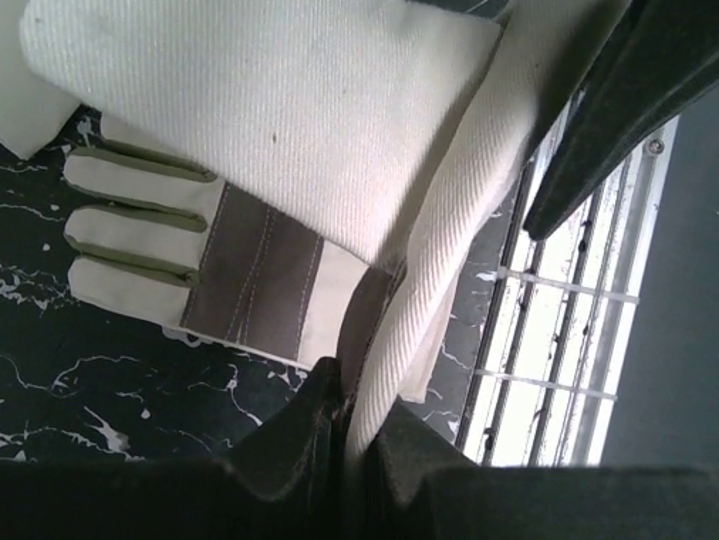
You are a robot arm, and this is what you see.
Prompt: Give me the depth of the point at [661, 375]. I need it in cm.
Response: The depth is 36.5 centimeters.

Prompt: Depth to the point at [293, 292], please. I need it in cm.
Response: 35.9 centimeters.

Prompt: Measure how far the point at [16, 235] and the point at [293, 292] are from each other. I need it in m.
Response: Just about 0.184 meters.

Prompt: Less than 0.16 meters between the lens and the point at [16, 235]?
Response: No.

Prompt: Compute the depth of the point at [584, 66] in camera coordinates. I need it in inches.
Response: Somewhere near 4.2 inches.

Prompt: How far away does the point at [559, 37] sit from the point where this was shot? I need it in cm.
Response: About 10.5 centimeters from the camera.

